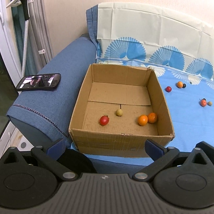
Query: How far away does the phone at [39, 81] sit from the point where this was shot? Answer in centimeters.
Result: around 35.7 cm
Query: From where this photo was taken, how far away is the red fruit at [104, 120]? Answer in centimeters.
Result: around 41.5 cm
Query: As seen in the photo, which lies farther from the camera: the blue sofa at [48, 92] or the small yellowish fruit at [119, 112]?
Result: the small yellowish fruit
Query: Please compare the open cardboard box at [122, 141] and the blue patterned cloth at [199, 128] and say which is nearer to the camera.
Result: the open cardboard box
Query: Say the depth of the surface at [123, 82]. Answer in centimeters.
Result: around 57.8 cm
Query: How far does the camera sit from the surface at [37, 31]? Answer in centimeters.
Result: around 61.8 cm
